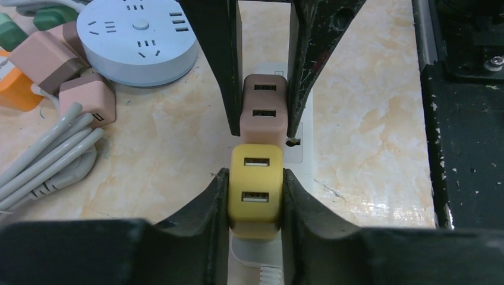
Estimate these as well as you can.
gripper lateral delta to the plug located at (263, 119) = Right 0.4 centimetres.
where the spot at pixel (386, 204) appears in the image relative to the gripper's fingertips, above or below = Below.
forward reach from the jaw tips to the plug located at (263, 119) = 1.4 centimetres.
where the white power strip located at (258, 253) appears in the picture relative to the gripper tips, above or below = Below.
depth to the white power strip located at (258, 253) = 16.4 centimetres.
